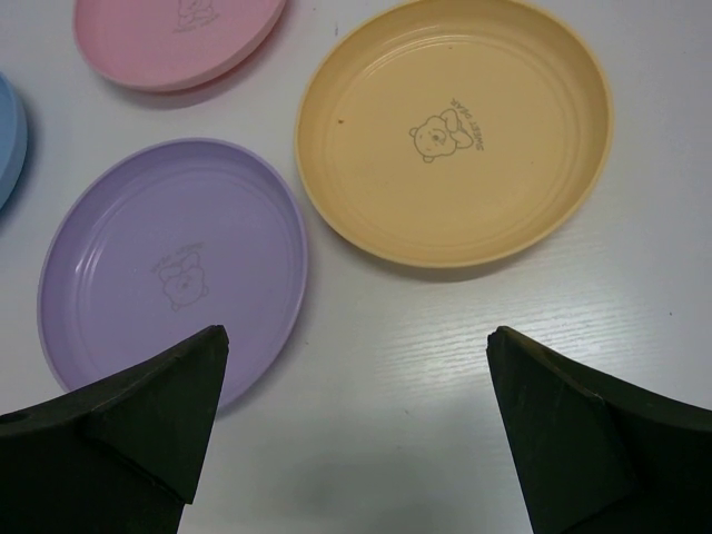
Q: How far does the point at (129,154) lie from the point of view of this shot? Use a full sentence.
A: The point at (129,154) sits 353 mm from the camera.
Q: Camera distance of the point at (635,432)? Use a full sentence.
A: The point at (635,432) is at a depth of 70 mm.
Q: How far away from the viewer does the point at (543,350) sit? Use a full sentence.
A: The point at (543,350) lies at roughly 117 mm from the camera.
